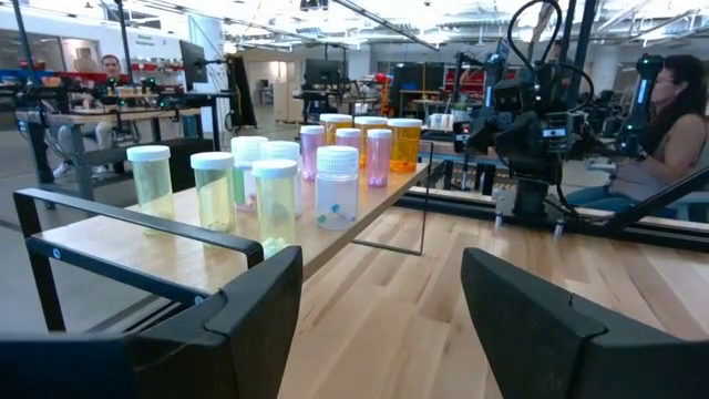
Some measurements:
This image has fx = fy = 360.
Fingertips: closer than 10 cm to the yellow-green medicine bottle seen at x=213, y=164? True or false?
False.
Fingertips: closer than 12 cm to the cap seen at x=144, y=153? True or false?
False.
